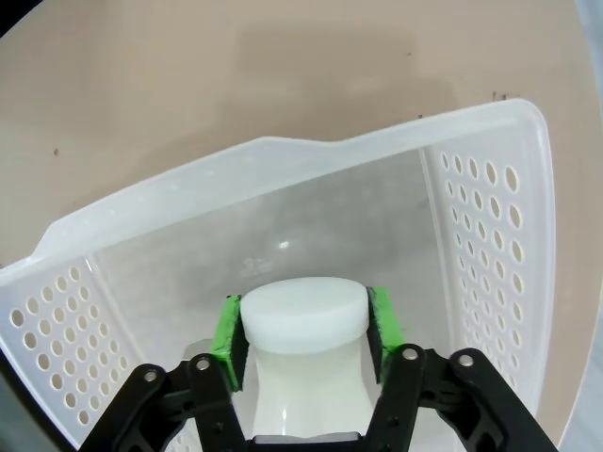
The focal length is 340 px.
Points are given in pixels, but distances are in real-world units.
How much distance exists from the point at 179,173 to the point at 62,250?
48mm

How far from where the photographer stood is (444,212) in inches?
6.06

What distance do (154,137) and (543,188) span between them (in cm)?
15.7

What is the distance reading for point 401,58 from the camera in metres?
0.135

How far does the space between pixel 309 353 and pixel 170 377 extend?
52 mm

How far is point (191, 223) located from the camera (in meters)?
0.159

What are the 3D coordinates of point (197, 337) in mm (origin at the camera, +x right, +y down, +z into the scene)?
(-59, 59, 179)

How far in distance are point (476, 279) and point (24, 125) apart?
252 millimetres

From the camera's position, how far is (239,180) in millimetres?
81

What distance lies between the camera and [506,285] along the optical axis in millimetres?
109

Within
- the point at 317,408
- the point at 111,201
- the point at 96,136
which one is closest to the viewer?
the point at 111,201

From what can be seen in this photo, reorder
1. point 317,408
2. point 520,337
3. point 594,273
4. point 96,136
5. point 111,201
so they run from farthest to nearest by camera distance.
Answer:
point 594,273 → point 96,136 → point 317,408 → point 520,337 → point 111,201

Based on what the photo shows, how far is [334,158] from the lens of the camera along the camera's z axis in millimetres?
79

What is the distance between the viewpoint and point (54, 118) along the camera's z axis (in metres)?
0.142

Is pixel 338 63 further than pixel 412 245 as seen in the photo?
No

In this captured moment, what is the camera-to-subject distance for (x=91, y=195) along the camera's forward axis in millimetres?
156

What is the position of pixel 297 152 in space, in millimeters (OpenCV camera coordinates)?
(-1, -19, 78)

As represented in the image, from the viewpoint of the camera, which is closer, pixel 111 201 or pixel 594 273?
pixel 111 201

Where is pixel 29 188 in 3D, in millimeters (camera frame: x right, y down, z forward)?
(-161, -26, 154)

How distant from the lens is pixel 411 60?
0.443 feet

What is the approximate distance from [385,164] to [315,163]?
0.080 metres

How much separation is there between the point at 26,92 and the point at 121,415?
0.180 m
